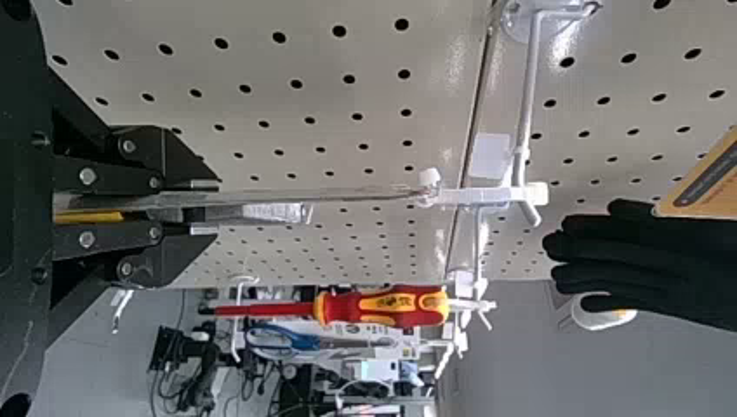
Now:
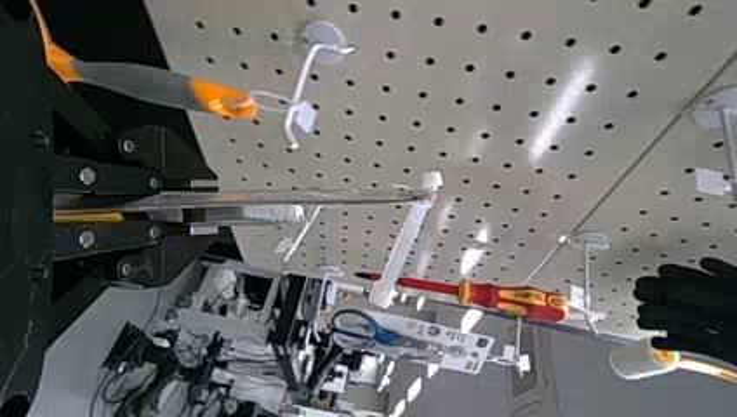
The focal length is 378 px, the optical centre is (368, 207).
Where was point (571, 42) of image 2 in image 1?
out of view
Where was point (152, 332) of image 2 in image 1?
[189, 328]
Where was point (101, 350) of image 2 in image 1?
[144, 355]
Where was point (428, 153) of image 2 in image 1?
[223, 157]
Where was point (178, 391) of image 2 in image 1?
[233, 372]
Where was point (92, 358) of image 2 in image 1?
[139, 365]
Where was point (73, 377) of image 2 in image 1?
[125, 385]
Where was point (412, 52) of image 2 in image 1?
[85, 47]
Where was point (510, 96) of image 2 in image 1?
[249, 69]
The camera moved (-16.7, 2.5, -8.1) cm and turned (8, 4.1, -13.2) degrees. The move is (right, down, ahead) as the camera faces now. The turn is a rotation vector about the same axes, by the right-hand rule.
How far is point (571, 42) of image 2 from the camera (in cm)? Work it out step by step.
Match in image 1: out of view, so can't triangulate
Depth by eye ~ 24.7 cm
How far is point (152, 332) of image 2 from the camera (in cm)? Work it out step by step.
Match in image 1: (189, 328)
Lens distortion: small
Without the rotation = (189, 328) rotated by (-8, -4.1, 13.2) degrees = (113, 343)
Parallax in x = 113 - 152 = -39 px
Pixels from centre = 113 - 368 = -255 px
Depth = (focal length * move right - pixels from centre * move ahead) / parallax = (378 * (-16.7) - (-255) * (-8.1)) / (-39) = (-6312.6 - 2065.5) / (-39) = -8378.1 / (-39) = 214.8 cm
